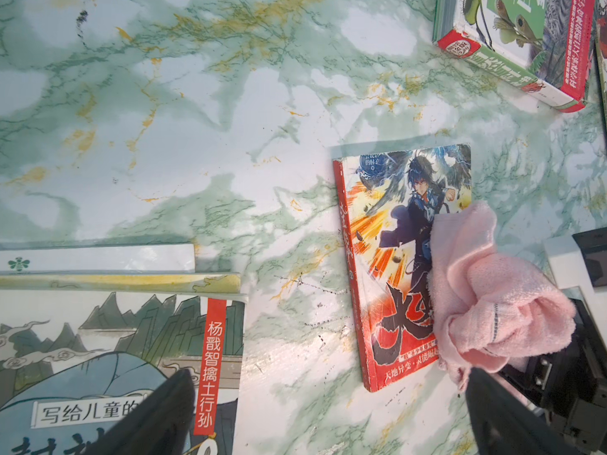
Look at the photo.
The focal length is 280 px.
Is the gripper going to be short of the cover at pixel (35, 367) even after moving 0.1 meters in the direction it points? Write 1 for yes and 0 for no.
0
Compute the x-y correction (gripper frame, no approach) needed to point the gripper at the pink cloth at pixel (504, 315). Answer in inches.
5.2 to the right and 2.4 down
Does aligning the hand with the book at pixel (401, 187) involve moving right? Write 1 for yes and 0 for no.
1
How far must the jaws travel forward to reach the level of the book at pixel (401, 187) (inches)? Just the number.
7.6
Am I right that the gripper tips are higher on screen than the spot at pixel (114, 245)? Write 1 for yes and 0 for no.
0
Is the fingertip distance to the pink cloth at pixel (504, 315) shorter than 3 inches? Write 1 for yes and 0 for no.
0
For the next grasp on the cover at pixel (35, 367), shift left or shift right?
left
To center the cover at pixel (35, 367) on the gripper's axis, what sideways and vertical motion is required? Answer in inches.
6.6 to the left and 2.1 down
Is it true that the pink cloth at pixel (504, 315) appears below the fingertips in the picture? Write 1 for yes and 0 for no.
0
